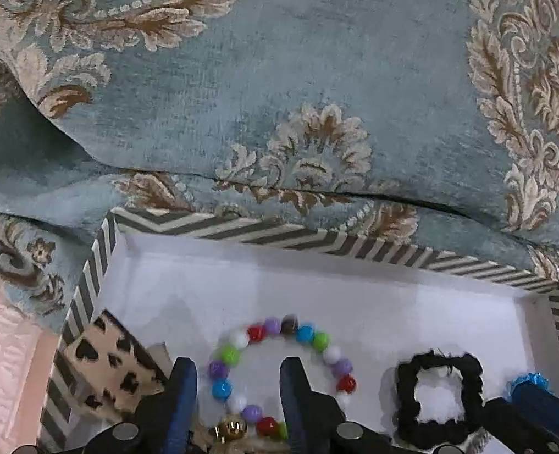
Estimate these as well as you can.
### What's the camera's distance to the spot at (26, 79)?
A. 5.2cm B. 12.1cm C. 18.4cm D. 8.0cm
B

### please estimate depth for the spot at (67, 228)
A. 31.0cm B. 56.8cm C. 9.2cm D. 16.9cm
D

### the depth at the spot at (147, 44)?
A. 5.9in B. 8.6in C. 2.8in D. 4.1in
A

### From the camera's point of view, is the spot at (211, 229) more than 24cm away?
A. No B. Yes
A

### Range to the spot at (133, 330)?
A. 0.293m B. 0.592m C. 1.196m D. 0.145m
D

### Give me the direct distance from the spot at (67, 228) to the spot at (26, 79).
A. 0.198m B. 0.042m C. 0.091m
C

